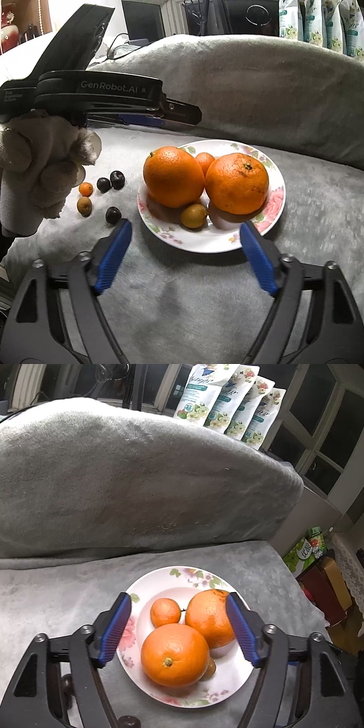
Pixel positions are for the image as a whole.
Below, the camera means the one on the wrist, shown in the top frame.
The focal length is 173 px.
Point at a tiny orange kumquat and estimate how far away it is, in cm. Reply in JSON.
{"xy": [86, 189], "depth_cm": 25.6}
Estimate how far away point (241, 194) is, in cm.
16.2
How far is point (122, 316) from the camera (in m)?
0.12
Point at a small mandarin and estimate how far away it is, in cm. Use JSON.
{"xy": [204, 162], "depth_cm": 21.0}
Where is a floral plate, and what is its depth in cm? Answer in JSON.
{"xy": [211, 243], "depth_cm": 15.2}
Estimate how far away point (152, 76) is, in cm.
29.3
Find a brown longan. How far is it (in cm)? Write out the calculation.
Pixel: (193, 215)
Endpoints: (184, 225), (203, 206)
Span in pixels = √((203 - 184)² + (225 - 206)²) = 27 px
True span ≈ 2.9 cm
Distance = focal length · true span / span in pixels = 173 · 2.9 / 27 = 18.6 cm
